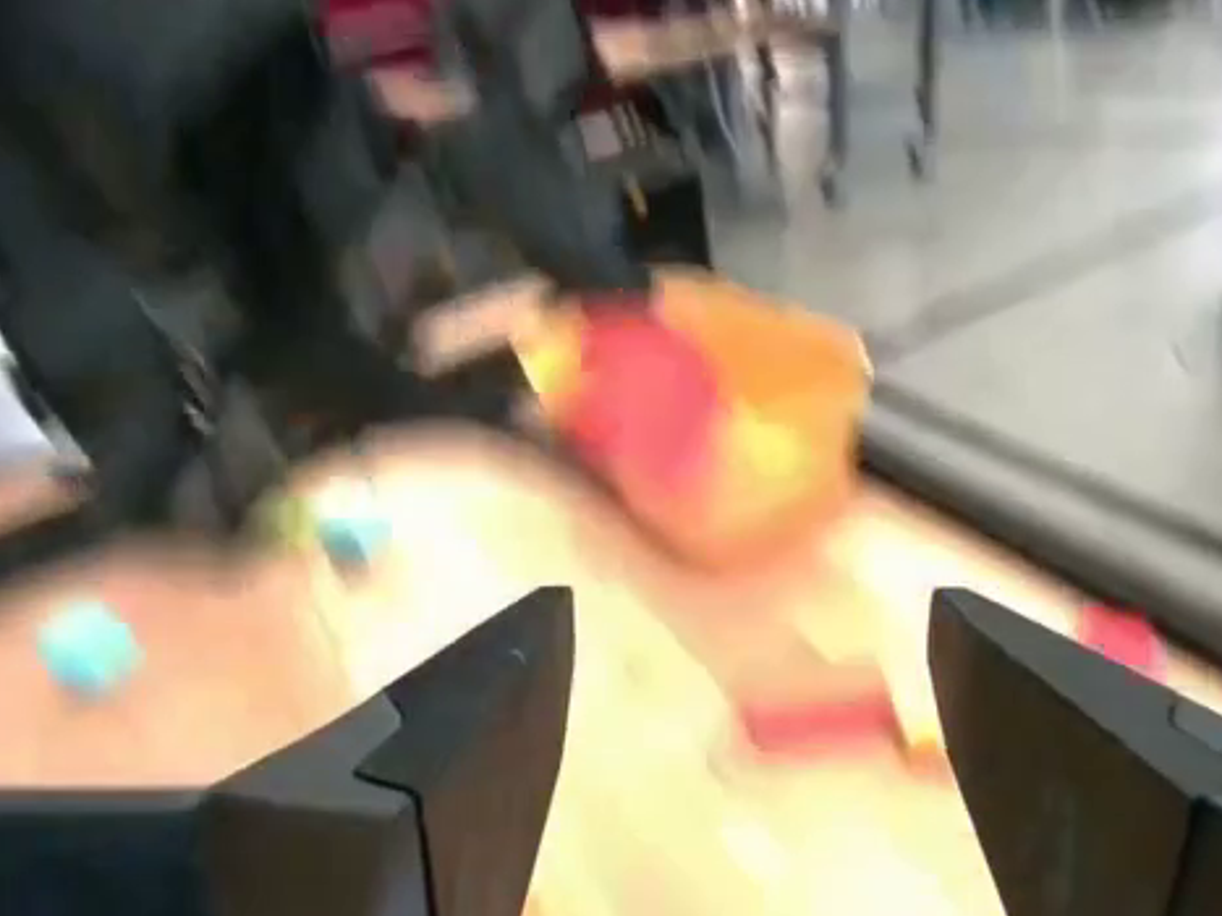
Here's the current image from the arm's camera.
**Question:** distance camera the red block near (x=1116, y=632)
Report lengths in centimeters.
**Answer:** 36.3 centimeters

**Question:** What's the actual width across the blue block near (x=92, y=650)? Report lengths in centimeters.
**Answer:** 4.8 centimeters

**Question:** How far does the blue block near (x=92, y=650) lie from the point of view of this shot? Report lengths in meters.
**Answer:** 0.434 meters

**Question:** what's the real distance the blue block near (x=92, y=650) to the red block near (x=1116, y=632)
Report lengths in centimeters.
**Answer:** 49.2 centimeters

